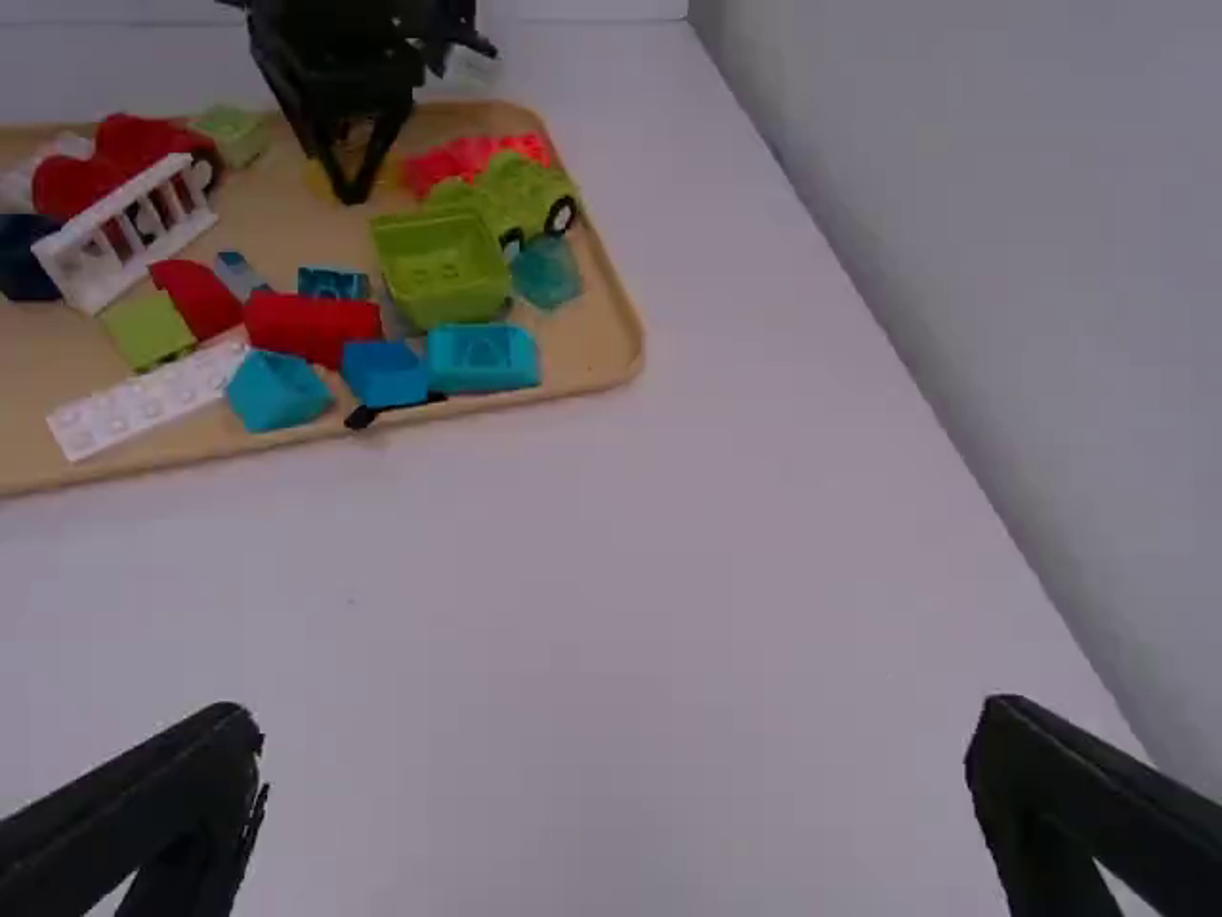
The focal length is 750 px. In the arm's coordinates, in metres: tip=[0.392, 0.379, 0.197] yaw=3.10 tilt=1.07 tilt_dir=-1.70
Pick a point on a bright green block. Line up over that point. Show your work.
Bright green block: pixel (146, 325)
Going straight down, the gripper lands at: (522, 907)
Error right in the image ~ -0.205 m
Error up in the image ~ 0.245 m
Image right, in the arm's axes = (cos(yaw), sin(yaw)) = (cos(3.10), sin(3.10)) = (-0.999, 0.042)
Image up, in the arm's axes = (-sin(yaw), cos(yaw)) = (-0.042, -0.999)
Move = error right * image right + error up * image up = -0.205 * (-0.999, 0.042) + 0.245 * (-0.042, -0.999) = (0.195, -0.253) m
Target = tip + move = (0.392, 0.379) + (0.195, -0.253) = (0.587, 0.126) m
Length of the move = sqrt(0.195**2 + (-0.253)**2) = 0.319 m
Lined up before moving (within 0.02 m)? 0.319 >= 0.02, so no
